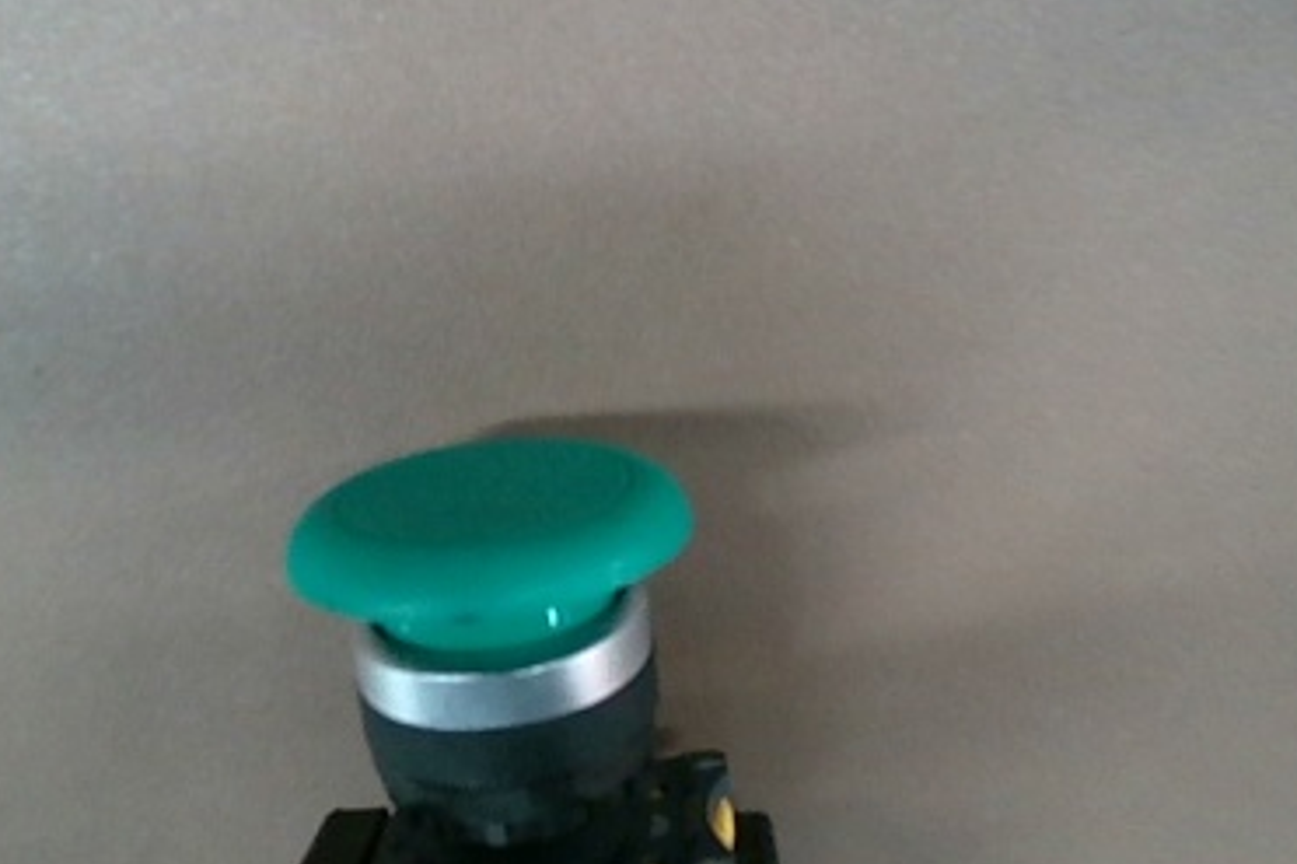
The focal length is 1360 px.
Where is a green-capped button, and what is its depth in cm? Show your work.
Position in the image: (487, 554)
Edges: (288, 554), (676, 554)
Size in pixels = 676 - 288 = 388 px
True size: about 3.7 cm
Depth = focal length * true size / size in pixels = 1360 * 3.7 / 388 = 13.0 cm
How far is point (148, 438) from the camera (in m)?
0.153
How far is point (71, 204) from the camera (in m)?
0.146
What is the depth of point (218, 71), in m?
0.142
